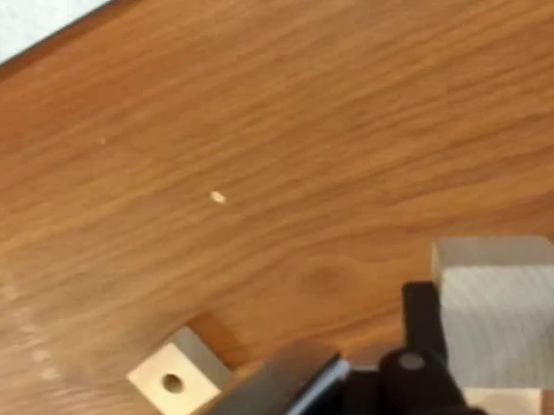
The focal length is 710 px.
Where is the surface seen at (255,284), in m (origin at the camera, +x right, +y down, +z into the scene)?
(-0.008, 0.031, 0.285)

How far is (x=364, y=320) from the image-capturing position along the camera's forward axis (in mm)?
275

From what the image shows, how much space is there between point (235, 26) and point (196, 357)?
0.433 feet

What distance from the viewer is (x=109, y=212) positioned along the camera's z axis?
29.4 centimetres

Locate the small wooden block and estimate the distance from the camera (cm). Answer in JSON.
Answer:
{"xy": [506, 327], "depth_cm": 15.3}

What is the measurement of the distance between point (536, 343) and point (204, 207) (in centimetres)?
15.6

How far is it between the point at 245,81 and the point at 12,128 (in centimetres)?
9.7

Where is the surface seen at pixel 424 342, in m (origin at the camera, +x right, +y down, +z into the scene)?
(0.028, 0.025, 0.130)

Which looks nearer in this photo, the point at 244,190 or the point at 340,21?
the point at 340,21

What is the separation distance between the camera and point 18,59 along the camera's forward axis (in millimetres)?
287

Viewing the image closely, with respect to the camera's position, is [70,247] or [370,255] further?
[70,247]

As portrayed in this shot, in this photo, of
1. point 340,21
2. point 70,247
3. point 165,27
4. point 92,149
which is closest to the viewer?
point 340,21

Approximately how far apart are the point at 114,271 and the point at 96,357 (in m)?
0.047

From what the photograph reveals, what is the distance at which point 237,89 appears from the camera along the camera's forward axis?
25.8cm

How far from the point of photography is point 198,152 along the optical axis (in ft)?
0.891

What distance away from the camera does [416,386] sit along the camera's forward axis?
0.114 m

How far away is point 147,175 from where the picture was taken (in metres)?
0.282

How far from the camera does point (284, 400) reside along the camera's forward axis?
0.111m
